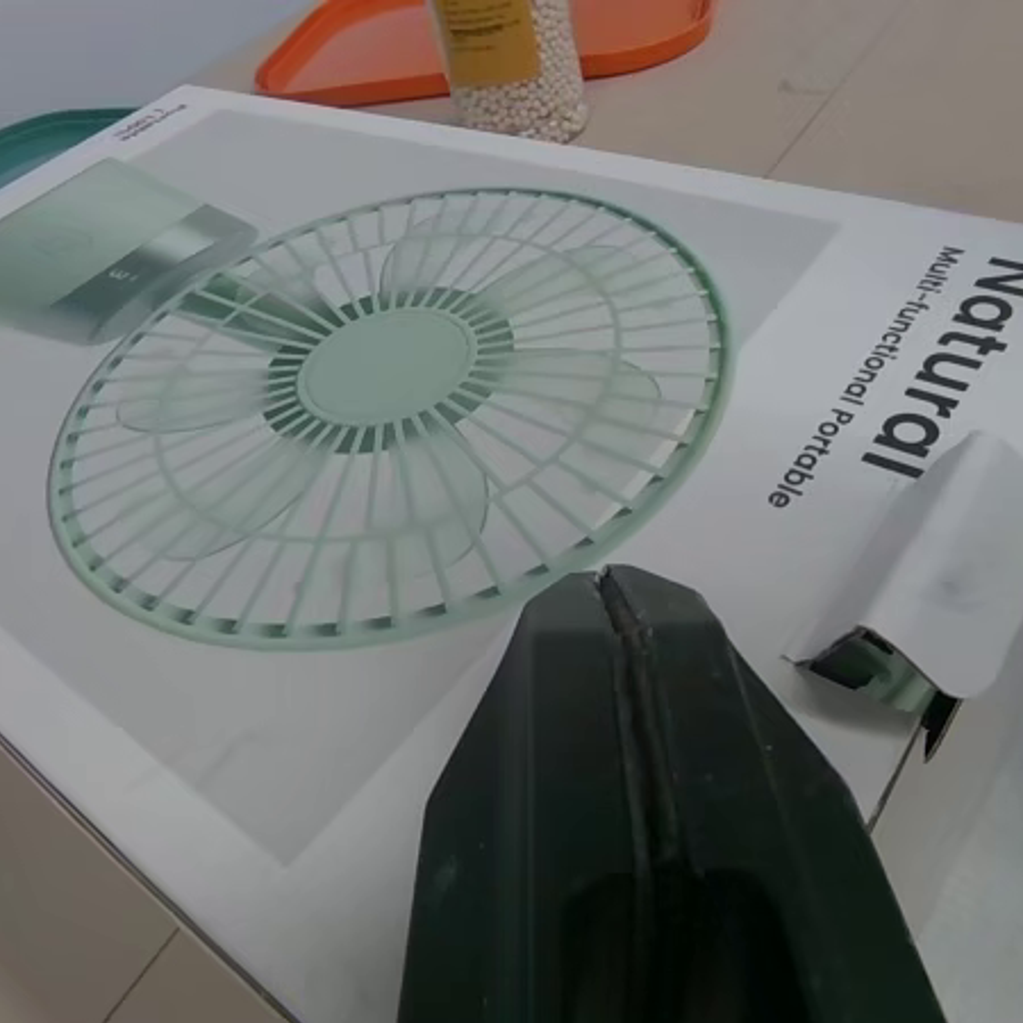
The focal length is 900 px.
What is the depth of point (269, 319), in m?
0.160
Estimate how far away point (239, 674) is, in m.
0.107
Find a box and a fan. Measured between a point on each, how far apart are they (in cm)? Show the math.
Box: at (228, 426), depth ≈ 14.1 cm
Fan: at (401, 419), depth ≈ 13.5 cm
Offset across the image ≈ 2.8 cm
Depth offset = 14.1 - 13.5 = 0.6 cm
Straight-line distance = √(offset across the image² + depth offset²) = √(2.8² + 0.6²) = 2.9 cm
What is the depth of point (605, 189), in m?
0.160
